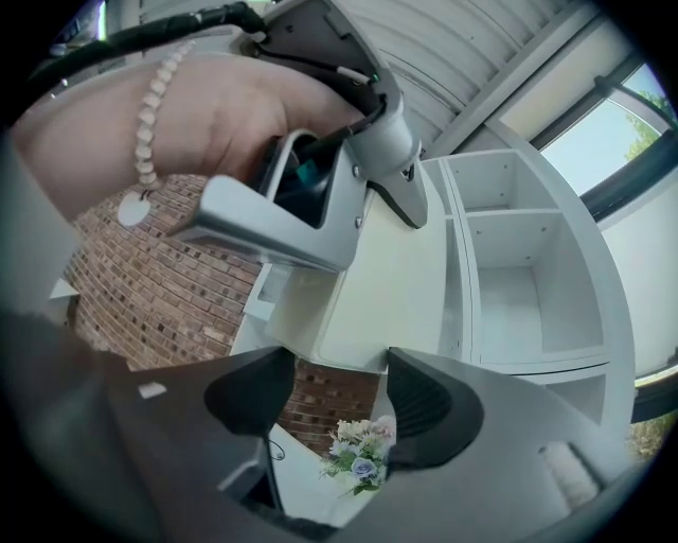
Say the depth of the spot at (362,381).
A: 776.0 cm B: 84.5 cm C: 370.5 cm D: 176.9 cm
B
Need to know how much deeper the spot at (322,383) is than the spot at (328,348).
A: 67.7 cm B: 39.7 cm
A
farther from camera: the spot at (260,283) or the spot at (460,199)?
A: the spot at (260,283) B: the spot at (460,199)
A
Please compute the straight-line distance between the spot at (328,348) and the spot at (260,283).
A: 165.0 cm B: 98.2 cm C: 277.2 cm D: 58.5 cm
D
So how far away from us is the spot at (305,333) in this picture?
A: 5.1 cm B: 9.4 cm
B
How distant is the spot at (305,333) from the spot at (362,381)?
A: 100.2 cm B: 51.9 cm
A
